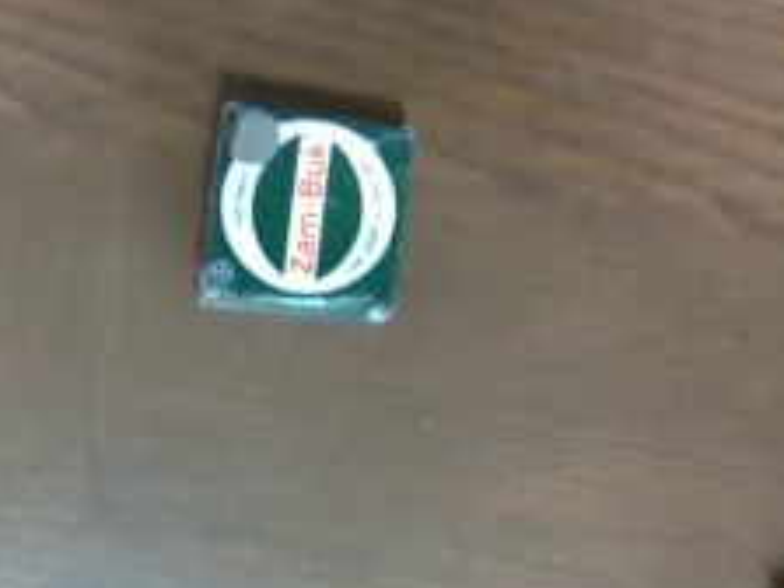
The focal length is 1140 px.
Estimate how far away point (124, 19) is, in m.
0.385
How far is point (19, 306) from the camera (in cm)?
37.5
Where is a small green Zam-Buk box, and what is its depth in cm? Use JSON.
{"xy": [316, 169], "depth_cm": 36.3}
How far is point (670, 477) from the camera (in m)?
0.392
